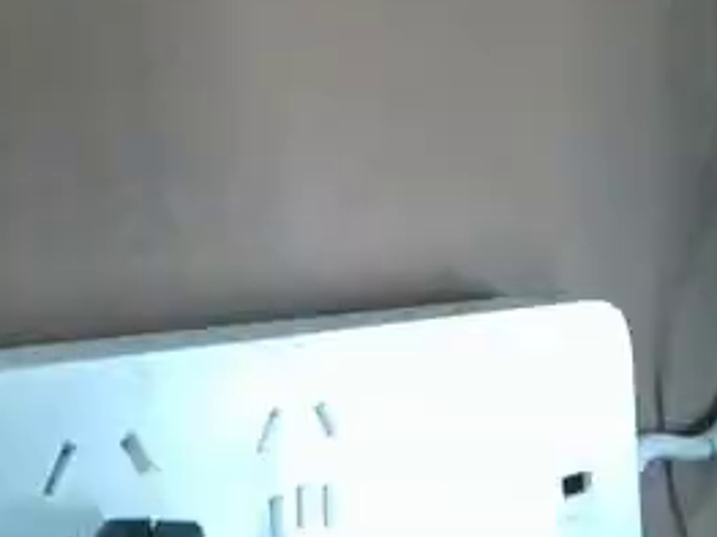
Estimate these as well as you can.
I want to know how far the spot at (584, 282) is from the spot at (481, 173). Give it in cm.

5.4

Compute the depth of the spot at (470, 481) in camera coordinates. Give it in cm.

21.7

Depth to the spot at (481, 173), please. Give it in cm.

27.4

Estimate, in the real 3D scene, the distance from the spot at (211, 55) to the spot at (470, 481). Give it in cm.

9.9

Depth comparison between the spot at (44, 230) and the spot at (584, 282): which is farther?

spot at (584, 282)

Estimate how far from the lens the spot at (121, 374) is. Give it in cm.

15.8

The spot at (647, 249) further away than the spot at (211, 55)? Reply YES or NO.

YES.

